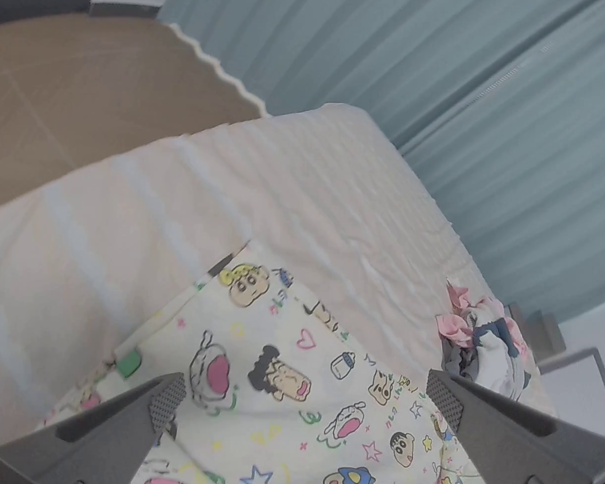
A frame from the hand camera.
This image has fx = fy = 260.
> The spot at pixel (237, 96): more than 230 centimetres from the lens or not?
nope
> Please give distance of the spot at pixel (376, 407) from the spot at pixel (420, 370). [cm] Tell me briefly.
Around 14.4 centimetres.
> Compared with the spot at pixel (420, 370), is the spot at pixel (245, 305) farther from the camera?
nope
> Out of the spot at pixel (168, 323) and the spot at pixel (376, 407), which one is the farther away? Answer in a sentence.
The spot at pixel (376, 407) is deeper.
